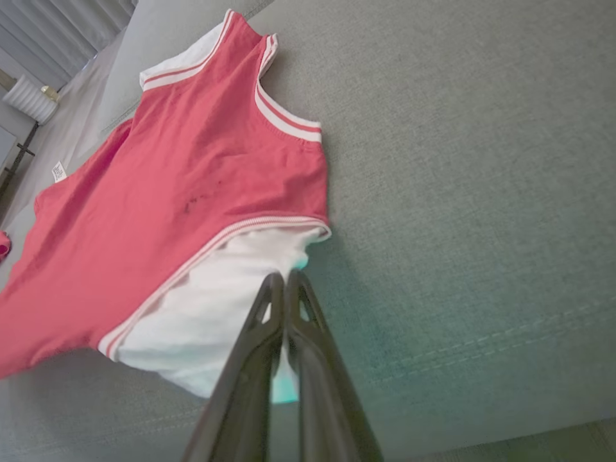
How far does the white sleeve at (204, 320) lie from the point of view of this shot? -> about 14.3 centimetres
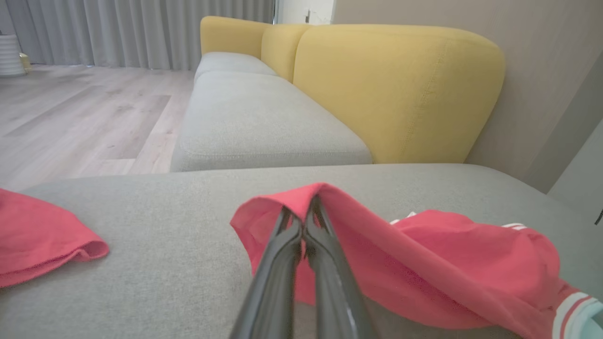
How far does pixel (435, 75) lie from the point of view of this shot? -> about 57.5 centimetres
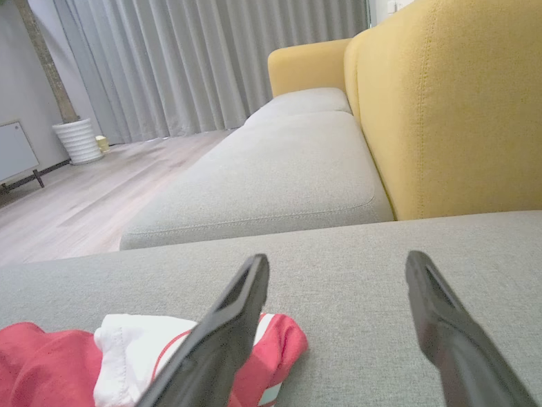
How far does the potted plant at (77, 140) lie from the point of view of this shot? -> about 350.0 centimetres
